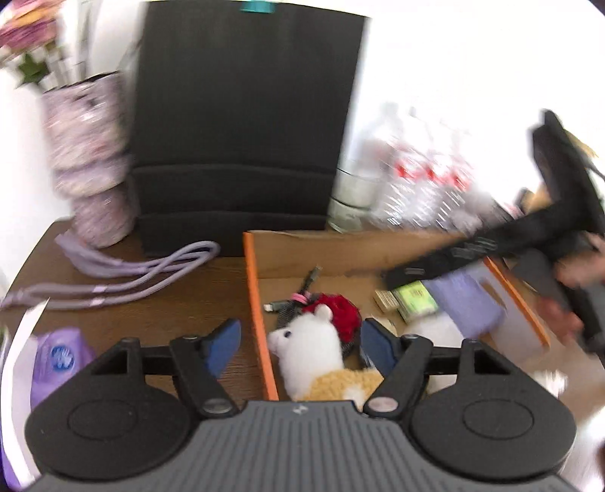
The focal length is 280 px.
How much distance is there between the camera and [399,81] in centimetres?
36.3

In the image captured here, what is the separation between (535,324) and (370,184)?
0.322m

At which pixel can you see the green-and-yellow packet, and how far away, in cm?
(416, 301), 32.8 cm

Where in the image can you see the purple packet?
[57,360]

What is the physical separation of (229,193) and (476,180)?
455mm

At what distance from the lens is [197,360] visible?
8.2 cm

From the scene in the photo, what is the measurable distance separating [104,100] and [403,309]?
0.431 meters

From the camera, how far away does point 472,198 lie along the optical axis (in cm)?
46.6

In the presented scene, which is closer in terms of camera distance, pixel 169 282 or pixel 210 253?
pixel 169 282

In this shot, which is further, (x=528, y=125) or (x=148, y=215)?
(x=528, y=125)

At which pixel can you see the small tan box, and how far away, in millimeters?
[386, 301], 333 millimeters

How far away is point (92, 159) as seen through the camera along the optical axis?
25.1 cm

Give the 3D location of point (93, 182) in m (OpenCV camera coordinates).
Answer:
(-0.255, -0.088, 0.269)

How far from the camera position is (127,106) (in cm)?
26.4

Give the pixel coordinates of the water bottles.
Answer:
[427, 182]

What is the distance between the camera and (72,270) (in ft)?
0.953

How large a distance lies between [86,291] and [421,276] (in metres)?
0.354

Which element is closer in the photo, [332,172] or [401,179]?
[332,172]

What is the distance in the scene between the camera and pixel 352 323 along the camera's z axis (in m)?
0.275

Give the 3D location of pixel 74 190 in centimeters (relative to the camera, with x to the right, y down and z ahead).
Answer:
(-28.1, -7.8, 25.8)

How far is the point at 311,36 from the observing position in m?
0.227

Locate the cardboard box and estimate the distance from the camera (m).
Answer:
(257, 299), 0.230 m
